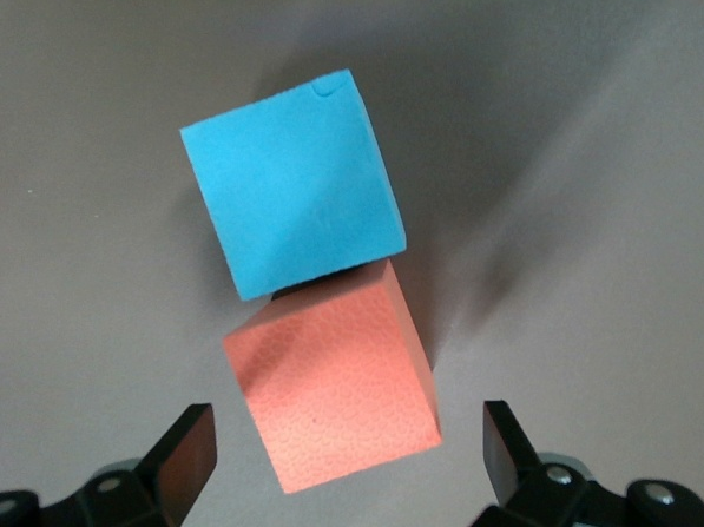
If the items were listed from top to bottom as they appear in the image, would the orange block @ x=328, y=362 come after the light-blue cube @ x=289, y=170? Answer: yes
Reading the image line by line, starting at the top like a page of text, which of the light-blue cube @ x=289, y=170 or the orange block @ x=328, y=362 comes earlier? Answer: the light-blue cube
